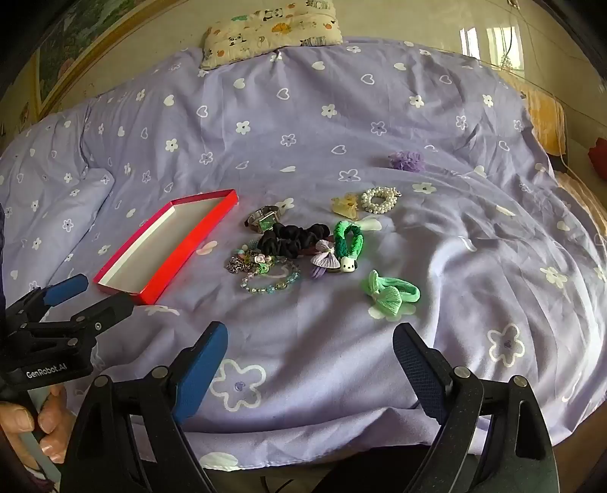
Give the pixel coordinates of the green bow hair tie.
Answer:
(388, 292)

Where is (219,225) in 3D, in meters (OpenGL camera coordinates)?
(-0.157, 0.063, -0.391)

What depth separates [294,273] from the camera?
0.833 feet

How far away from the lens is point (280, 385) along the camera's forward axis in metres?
0.151

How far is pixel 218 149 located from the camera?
1.927 ft

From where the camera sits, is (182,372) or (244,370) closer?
(182,372)

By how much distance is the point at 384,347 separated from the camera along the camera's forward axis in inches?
6.41

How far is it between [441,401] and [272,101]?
71.7 cm

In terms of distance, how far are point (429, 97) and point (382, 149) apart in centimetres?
23.4

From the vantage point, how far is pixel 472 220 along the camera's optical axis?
27.5cm

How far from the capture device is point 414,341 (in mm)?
88

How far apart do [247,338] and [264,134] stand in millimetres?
577

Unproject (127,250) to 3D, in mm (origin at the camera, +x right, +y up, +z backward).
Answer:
(-385, 21, -387)

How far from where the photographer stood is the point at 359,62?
0.474 m

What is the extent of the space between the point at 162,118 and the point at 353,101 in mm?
577

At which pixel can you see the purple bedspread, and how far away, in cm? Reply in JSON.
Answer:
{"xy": [436, 247], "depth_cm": 22.2}

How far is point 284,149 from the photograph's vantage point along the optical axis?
1.838 feet

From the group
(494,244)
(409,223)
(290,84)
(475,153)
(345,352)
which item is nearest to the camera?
(345,352)

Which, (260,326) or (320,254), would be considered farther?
(320,254)
